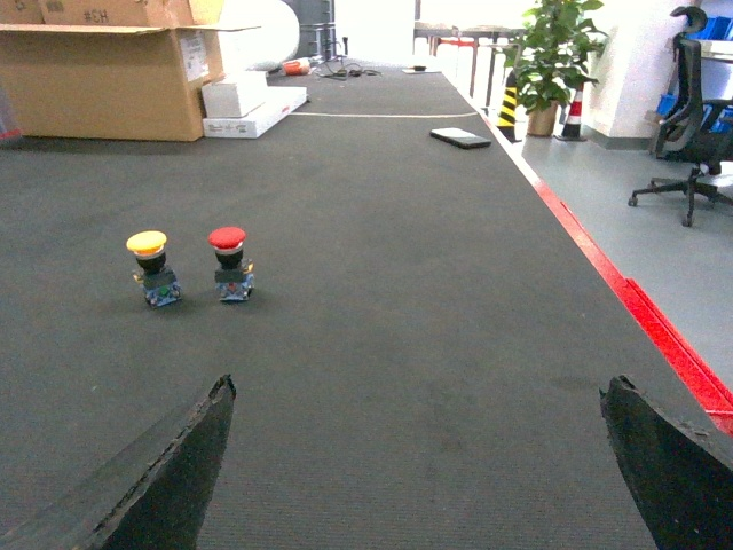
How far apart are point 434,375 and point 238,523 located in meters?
0.201

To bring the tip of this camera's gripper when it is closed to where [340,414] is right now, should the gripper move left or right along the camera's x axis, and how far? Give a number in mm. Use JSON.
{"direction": "left", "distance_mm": 37}

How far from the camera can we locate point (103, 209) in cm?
76.4

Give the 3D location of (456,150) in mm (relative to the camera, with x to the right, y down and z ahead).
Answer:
(192, -315, 1073)

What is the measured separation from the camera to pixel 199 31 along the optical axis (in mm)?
1118

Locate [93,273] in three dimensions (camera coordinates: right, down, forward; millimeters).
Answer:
(-351, -15, 573)

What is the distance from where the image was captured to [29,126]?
1137mm

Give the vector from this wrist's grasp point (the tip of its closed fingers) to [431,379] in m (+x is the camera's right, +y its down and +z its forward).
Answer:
(0.042, 0.062, 0.313)

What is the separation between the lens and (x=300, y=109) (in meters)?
1.483

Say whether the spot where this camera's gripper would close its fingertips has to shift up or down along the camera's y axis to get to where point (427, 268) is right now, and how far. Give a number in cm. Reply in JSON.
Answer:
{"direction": "up", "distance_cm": 4.4}

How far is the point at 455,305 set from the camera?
0.524 metres

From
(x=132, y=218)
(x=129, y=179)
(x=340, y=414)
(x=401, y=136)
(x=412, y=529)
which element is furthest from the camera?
(x=401, y=136)

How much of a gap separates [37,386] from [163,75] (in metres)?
0.883

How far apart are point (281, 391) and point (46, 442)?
17.9cm

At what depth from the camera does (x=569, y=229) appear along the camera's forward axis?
71.5 cm

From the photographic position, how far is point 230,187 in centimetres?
85.8

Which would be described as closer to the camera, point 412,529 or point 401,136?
point 412,529

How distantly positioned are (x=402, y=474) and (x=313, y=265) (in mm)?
328

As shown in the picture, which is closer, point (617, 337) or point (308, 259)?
point (617, 337)

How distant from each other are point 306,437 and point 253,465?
0.145 ft

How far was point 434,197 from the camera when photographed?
0.822 metres

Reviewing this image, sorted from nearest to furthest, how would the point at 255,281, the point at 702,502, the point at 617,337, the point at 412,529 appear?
the point at 702,502, the point at 412,529, the point at 617,337, the point at 255,281

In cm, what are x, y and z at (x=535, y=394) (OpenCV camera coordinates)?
(14.0, 9.6, 40.1)

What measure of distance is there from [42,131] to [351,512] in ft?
4.198

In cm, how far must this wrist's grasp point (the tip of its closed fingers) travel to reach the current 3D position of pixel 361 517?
24.3

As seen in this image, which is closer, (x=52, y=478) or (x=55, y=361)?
(x=52, y=478)

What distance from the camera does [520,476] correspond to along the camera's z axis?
33.1 cm
